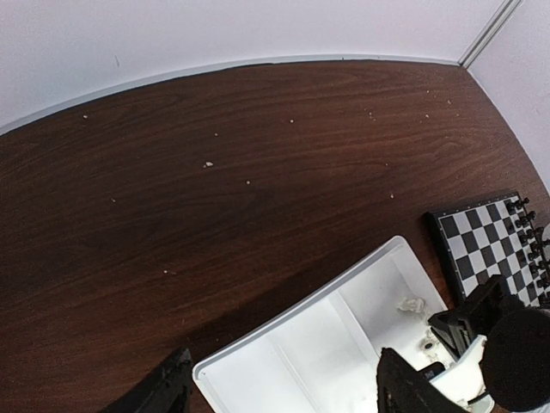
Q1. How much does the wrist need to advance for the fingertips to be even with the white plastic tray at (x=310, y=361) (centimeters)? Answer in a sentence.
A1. The along-axis distance from the fingertips to the white plastic tray at (x=310, y=361) works out to 12.8cm.

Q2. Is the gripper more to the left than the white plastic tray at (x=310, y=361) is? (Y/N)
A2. Y

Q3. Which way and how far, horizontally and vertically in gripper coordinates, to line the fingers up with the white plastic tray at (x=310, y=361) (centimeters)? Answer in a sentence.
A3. The alignment correction needed for the white plastic tray at (x=310, y=361) in the gripper's own frame is 2.7cm to the right and 17.0cm down.

